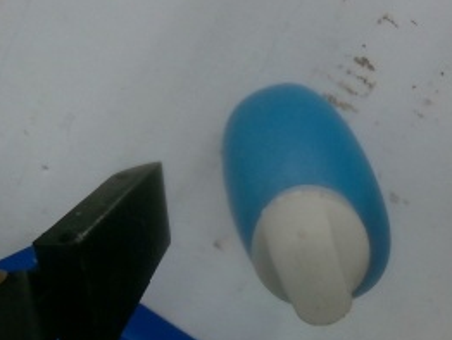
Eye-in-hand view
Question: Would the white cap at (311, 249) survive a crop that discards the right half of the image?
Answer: No

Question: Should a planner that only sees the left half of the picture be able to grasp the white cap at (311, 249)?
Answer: No

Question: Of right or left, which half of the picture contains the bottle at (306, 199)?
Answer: Right

